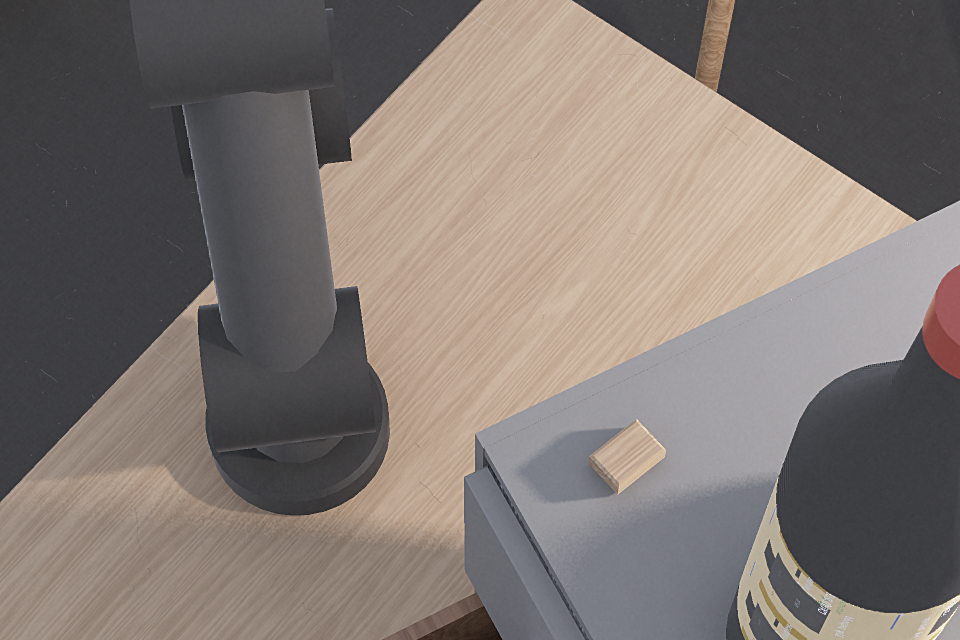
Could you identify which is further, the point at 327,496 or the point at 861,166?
the point at 861,166

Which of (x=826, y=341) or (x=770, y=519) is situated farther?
(x=826, y=341)

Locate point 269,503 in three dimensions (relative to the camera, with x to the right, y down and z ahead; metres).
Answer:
(-0.148, 0.129, 1.396)

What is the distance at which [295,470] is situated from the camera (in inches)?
54.83

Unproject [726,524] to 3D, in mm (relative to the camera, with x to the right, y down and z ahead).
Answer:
(104, 86, 836)

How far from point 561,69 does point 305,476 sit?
16.20 inches

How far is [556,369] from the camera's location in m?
1.467

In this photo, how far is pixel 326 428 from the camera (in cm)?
132.1

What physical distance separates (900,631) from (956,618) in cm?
14.7

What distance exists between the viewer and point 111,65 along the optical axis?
97.40 inches

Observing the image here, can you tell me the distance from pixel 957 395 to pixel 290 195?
0.702 m

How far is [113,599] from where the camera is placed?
1386mm

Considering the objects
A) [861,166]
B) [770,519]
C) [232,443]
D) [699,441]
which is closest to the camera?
[770,519]

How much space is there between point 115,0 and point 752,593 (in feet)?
6.343

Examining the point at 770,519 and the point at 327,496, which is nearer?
the point at 770,519

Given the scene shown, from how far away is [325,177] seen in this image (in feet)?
5.053

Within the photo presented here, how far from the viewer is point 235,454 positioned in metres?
1.398

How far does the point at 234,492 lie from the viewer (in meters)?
1.423

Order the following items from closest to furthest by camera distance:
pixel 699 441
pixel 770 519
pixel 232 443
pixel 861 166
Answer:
pixel 770 519 < pixel 699 441 < pixel 232 443 < pixel 861 166

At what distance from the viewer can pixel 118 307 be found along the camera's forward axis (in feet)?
7.620

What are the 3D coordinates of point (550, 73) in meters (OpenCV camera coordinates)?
(0.056, -0.197, 1.584)

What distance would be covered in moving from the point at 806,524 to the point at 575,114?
951 millimetres

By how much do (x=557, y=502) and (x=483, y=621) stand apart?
194 millimetres
